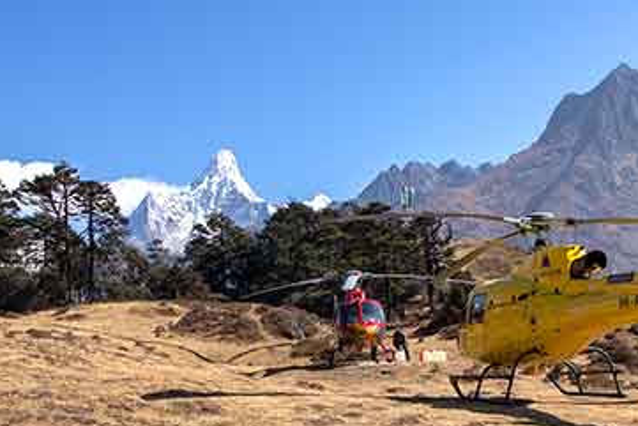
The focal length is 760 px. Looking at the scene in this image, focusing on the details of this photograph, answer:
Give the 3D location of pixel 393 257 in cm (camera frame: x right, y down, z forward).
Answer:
(719, 428, 7297)

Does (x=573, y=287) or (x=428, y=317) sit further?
(x=428, y=317)

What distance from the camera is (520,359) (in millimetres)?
19899

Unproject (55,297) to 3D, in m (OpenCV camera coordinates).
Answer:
(-27.35, 8.92, 82.07)

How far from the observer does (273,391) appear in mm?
21408

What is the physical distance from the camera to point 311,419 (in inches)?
675

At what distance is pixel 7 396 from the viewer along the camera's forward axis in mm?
16686

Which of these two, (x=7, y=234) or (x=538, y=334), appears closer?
(x=538, y=334)

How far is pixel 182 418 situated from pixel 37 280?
71.0m

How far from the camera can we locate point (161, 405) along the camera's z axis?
1725 centimetres

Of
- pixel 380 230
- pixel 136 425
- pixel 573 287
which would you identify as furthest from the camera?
pixel 380 230

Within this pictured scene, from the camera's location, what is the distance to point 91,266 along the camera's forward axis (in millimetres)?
77433

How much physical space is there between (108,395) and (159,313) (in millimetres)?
35944

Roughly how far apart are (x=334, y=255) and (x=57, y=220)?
26927 mm

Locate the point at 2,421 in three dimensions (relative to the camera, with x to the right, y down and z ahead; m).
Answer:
(-6.12, 4.07, 15.34)

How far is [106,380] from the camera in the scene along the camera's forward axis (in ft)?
63.0

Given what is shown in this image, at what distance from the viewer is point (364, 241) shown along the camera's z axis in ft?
246

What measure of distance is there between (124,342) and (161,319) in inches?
681

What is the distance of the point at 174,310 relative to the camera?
177 feet

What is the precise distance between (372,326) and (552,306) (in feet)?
51.0

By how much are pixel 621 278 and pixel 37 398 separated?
1342cm

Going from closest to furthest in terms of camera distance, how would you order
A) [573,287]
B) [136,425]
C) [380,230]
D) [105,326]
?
1. [136,425]
2. [573,287]
3. [105,326]
4. [380,230]

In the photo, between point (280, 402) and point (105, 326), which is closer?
point (280, 402)
